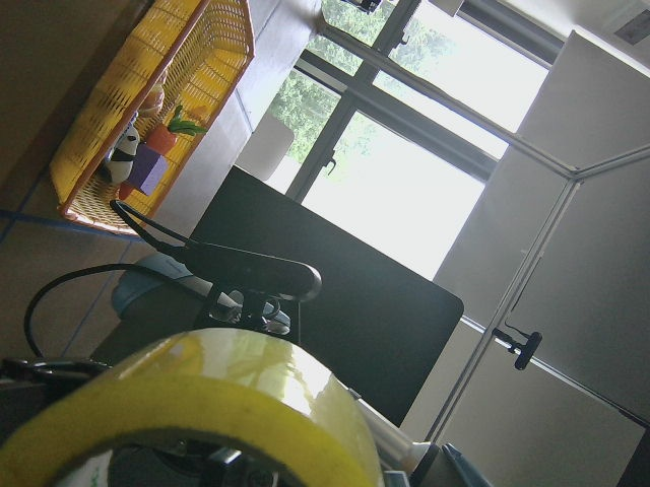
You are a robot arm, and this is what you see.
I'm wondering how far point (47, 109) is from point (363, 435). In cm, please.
55.2 centimeters

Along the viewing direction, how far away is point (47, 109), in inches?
20.9 inches

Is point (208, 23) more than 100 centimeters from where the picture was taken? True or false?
false

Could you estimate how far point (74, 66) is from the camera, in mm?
537 millimeters

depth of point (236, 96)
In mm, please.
1106 millimeters

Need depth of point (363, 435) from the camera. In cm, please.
14.0 centimeters

